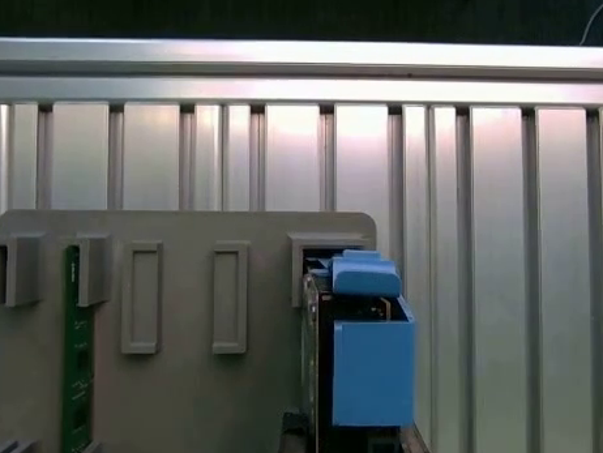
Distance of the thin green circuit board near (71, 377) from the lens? 259 mm.
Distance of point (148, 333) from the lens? 274 mm.
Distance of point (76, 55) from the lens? 289 mm.
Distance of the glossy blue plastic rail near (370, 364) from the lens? 118 mm.
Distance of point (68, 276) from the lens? 255 mm.
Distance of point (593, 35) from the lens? 1133 mm.
